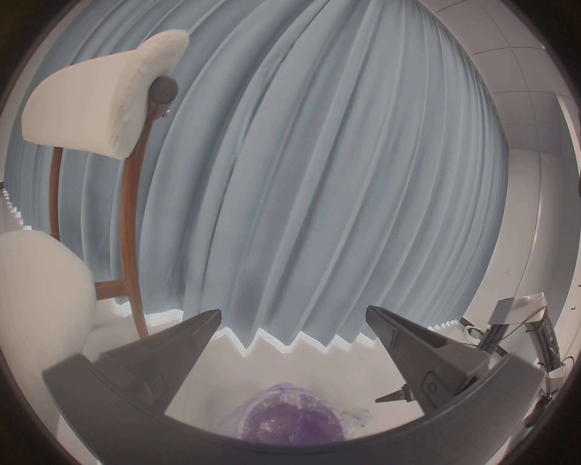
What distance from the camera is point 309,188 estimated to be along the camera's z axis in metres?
0.458

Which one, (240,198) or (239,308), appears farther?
(239,308)

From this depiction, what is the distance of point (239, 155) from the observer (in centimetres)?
36.3

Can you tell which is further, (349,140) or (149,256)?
(349,140)

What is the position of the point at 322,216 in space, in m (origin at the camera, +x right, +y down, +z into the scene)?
(0.109, -0.056, 0.532)

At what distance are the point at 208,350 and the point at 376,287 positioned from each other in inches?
30.36

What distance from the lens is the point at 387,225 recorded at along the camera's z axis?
0.545 metres

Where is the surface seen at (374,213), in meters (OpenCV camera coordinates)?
(0.327, -0.075, 0.567)

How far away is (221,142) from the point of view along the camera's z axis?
0.390 m

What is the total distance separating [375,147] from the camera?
44.2 centimetres

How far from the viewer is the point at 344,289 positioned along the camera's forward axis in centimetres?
62.6

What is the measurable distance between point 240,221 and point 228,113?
321 mm

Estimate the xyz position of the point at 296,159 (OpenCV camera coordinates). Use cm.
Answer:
(1.7, -21.9, 44.7)

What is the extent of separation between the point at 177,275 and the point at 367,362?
1.000 meters

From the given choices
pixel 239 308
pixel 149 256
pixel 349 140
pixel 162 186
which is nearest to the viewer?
pixel 162 186

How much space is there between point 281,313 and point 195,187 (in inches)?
22.47

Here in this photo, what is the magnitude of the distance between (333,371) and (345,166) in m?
0.854

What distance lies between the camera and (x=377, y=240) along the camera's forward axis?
564 mm

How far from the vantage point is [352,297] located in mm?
611

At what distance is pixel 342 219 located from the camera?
0.503 metres

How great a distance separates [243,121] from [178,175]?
22.7cm

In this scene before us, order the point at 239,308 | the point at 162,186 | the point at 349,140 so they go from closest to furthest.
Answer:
the point at 162,186 < the point at 349,140 < the point at 239,308
